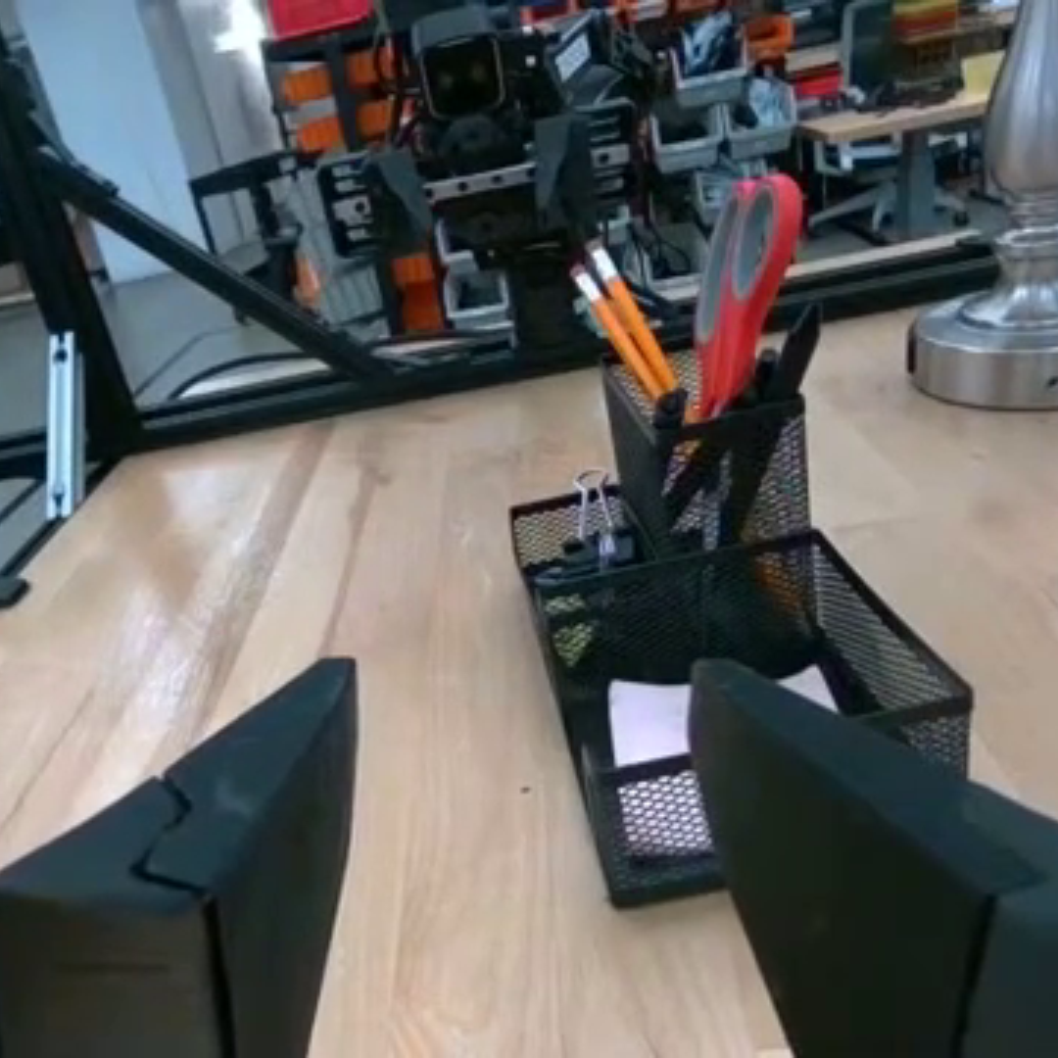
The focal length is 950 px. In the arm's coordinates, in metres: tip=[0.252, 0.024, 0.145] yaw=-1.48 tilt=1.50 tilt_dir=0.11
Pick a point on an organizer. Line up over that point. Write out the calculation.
Organizer: pixel (762, 603)
Going straight down, the gripper lands: below the picture
Gap right in the picture: about 0.084 m
Gap up in the picture: about 0.213 m
Picture right, in the arm's axes = (cos(yaw), sin(yaw)) = (cos(-1.48), sin(-1.48)) = (0.091, -0.996)
Picture up, in the arm's axes = (-sin(yaw), cos(yaw)) = (0.996, 0.091)
Move = gap right * picture right + gap up * picture up = 0.084 * (0.091, -0.996) + 0.213 * (0.996, 0.091) = (0.220, -0.064) m
Target = tip + move = (0.252, 0.024) + (0.220, -0.064) = (0.472, -0.040) m
Length of the move = sqrt(0.220^2 + (-0.064)^2) = 0.229 m
Lined up before the move (within 0.02 m)? 0.229 >= 0.02, so no
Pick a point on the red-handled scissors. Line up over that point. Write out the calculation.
Red-handled scissors: pixel (762, 216)
Going straight down, the gripper lands: below the picture
Gap right in the picture: about 0.115 m
Gap up in the picture: about 0.280 m
Picture right, in the arm's axes = (cos(yaw), sin(yaw)) = (cos(-1.48), sin(-1.48)) = (0.091, -0.996)
Picture up, in the arm's axes = (-sin(yaw), cos(yaw)) = (0.996, 0.091)
Move = gap right * picture right + gap up * picture up = 0.115 * (0.091, -0.996) + 0.280 * (0.996, 0.091) = (0.289, -0.089) m
Target = tip + move = (0.252, 0.024) + (0.289, -0.089) = (0.541, -0.065) m
Length of the move = sqrt(0.289^2 + (-0.089)^2) = 0.302 m
Lined up before the move (within 0.02 m)? 0.302 >= 0.02, so no
